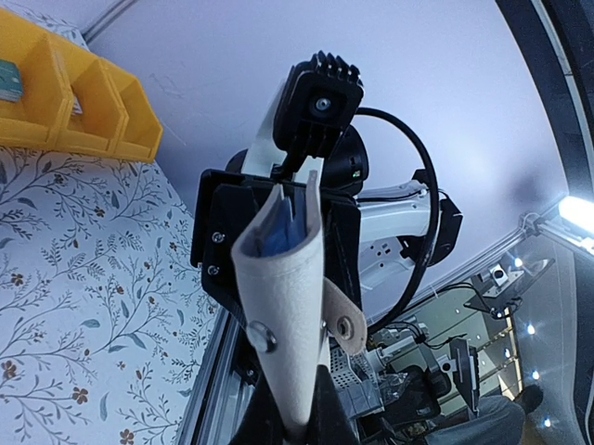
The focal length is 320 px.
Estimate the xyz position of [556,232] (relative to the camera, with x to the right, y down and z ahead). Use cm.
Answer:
(64.3, 3.5, 59.1)

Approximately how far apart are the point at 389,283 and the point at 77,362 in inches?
27.83

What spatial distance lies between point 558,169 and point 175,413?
3.455 feet

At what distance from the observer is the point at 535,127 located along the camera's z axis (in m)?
0.66

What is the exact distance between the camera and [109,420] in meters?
0.22

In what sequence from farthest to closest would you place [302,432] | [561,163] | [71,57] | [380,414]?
[380,414] > [561,163] > [71,57] > [302,432]

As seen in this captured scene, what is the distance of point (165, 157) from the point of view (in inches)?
27.02

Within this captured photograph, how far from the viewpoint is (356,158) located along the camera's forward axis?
0.26 m

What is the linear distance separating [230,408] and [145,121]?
51.0 centimetres

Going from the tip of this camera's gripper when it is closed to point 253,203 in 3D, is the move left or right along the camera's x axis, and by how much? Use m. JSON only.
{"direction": "left", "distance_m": 0.021}

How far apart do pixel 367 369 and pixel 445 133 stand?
87.3cm

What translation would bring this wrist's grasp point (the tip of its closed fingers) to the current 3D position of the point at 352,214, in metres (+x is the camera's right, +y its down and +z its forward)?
(0.032, -0.054, 0.083)

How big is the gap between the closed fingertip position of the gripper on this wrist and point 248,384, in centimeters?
46.1

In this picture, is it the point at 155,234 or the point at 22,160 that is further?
the point at 155,234

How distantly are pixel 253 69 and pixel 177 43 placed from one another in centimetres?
19.2

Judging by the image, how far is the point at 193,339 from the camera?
0.43 m

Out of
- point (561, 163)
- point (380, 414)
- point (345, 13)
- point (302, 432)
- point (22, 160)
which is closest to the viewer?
point (302, 432)

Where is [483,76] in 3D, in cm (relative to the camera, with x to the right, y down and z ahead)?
(46.3, -34.7, 62.7)

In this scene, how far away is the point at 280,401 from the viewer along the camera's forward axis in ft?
0.20

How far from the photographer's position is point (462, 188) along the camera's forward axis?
71.1 cm

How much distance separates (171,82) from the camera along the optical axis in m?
0.64

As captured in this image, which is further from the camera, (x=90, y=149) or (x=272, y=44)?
(x=272, y=44)

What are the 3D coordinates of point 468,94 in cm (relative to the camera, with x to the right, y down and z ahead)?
(41.8, -29.8, 64.2)

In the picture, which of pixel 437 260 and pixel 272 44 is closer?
pixel 437 260

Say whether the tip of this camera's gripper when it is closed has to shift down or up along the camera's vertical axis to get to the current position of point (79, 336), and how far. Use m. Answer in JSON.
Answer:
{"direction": "down", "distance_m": 0.068}

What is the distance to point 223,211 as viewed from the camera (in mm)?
156

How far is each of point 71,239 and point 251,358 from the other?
355mm
